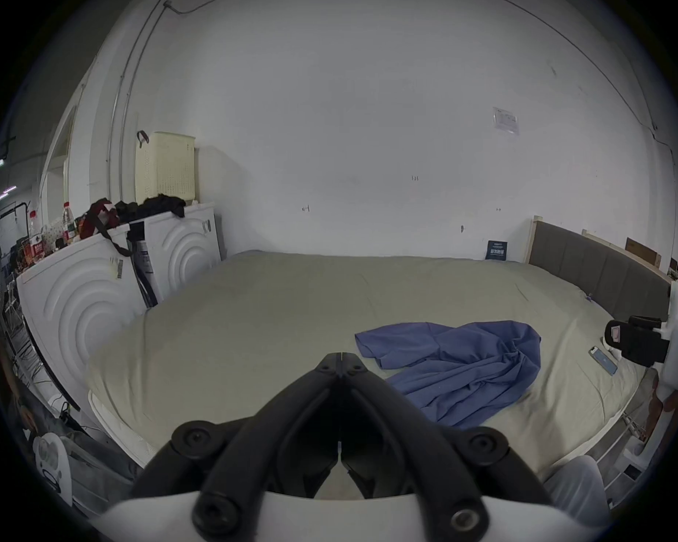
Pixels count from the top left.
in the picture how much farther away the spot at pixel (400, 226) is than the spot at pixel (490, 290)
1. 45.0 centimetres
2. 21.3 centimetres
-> 1.
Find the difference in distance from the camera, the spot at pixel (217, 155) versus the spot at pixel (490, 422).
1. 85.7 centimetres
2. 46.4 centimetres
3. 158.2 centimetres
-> 1.
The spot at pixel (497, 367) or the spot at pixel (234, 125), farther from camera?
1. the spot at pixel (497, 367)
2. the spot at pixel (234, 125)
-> 2.
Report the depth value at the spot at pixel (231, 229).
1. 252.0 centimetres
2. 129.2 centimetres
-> 2.
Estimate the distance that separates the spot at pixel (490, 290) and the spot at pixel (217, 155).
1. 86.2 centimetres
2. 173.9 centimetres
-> 2.
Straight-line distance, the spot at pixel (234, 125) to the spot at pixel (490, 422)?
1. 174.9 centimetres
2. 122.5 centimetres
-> 1.
